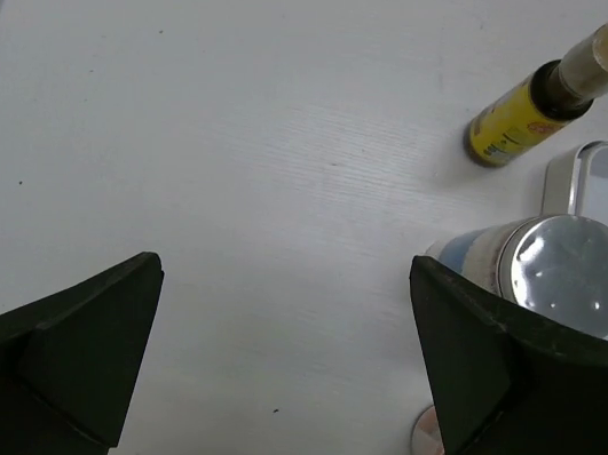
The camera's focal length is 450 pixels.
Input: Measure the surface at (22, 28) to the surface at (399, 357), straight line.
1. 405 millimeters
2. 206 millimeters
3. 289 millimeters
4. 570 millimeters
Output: 1. 405 millimeters
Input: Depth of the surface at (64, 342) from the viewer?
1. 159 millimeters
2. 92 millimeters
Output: 2. 92 millimeters
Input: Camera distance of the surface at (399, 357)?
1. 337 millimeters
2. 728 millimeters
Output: 1. 337 millimeters
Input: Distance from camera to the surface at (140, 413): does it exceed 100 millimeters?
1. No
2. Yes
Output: 2. Yes
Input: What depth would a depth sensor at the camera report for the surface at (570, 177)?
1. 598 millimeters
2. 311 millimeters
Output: 2. 311 millimeters
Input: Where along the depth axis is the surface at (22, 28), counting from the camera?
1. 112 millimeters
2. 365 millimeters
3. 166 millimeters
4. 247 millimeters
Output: 2. 365 millimeters
